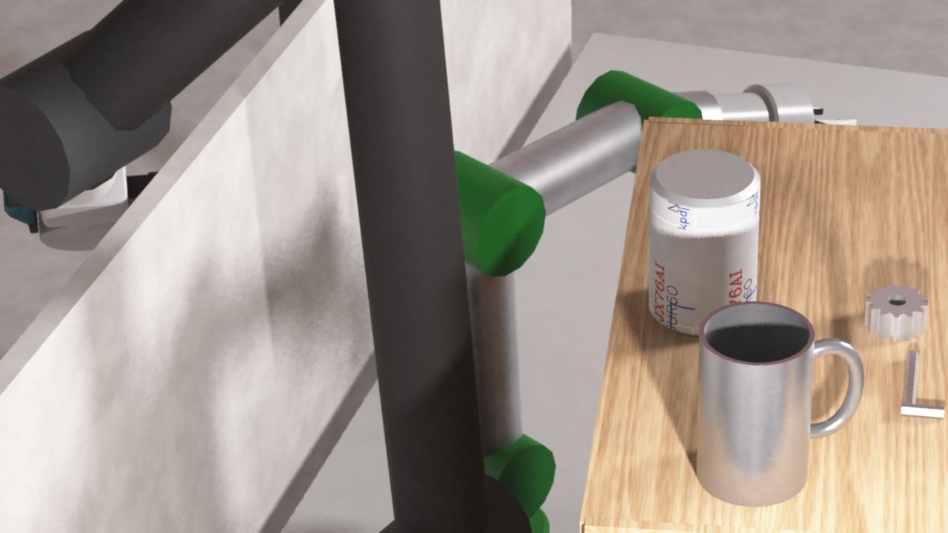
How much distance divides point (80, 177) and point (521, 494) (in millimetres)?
542

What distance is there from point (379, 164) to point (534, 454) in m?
0.41

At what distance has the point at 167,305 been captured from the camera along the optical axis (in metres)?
2.11

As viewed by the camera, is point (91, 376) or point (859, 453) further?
point (91, 376)

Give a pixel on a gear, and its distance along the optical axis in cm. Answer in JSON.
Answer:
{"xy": [896, 312], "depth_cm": 178.0}

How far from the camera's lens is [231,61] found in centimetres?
489.3

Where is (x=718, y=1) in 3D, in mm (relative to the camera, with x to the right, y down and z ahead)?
(468, -509, 5044)

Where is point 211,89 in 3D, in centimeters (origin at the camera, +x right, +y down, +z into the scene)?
(-48.0, -32.4, 480.5)

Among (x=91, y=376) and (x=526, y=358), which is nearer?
(x=91, y=376)

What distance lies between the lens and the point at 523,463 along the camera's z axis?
222.2 cm

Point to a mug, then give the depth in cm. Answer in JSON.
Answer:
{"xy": [762, 401], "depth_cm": 159.4}

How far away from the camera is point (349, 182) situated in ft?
8.14

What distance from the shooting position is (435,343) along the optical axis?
2.00 m

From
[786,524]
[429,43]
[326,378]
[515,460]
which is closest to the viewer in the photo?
[786,524]

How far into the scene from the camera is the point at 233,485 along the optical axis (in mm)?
2307

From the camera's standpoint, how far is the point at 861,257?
1876 mm

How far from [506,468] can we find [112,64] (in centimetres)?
53.9

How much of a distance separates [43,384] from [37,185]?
0.14m

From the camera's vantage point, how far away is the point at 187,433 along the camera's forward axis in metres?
2.19
